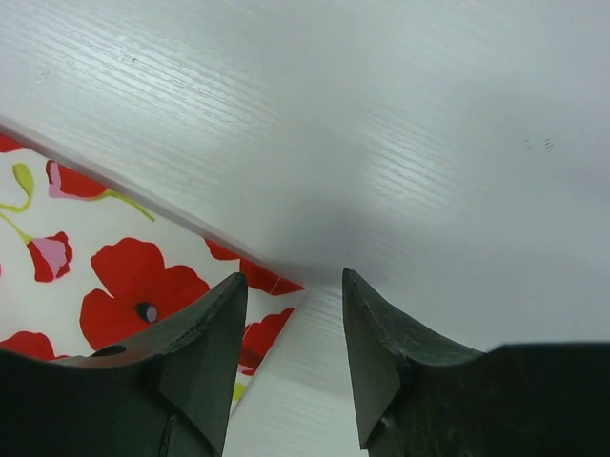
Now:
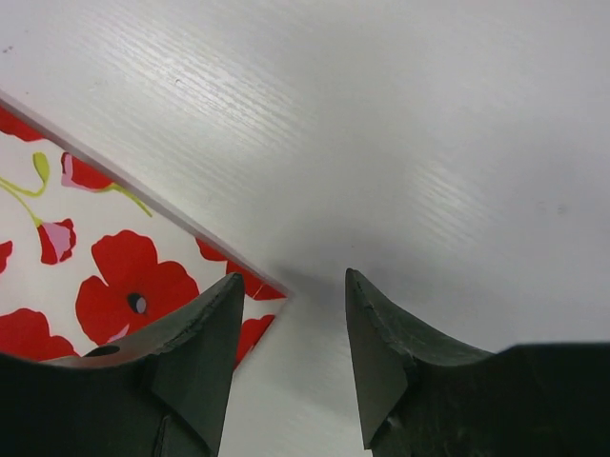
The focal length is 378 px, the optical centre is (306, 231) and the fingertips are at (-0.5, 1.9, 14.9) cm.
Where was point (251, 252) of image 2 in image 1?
[259, 245]
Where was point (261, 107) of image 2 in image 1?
[230, 77]
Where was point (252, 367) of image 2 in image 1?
[273, 361]
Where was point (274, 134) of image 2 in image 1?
[247, 105]
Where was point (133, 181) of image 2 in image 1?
[131, 185]
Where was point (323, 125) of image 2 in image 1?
[299, 89]
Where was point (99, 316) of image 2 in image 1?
[107, 330]
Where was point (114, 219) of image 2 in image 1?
[113, 227]
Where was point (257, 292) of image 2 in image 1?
[274, 287]
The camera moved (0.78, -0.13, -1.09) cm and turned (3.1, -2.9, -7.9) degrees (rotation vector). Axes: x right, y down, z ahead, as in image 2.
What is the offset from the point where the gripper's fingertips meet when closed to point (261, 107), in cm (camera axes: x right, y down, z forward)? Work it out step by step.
In image 1: (230, 77)
Lens distortion: small
Without the rotation = (230, 77) rotated by (-3.1, 2.9, 7.9) degrees = (271, 94)
Parallax in y = 94 - 107 = -13 px
Pixels from centre = 94 - 231 = -137 px
Depth = (focal length * move down - pixels from centre * move ahead) / parallax = (378 * (-0.13) - (-137) * (-1.09)) / (-13) = (-49.14 - 149.33) / (-13) = -198.47 / (-13) = 15.3 cm
Right of the camera = (x - centre x) * depth / focal length = (261 - 306) * 15.3 / 378 = -1.8 cm
Down from the camera = (y - centre y) * depth / focal length = (107 - 231) * 15.3 / 378 = -5.0 cm
Offset = (right, down, depth) - fingertips = (-1.8, -5.0, 15.3) - (-0.5, 1.9, 14.9) = (-1.3, -6.9, 0.4) cm
Between the fingers? no
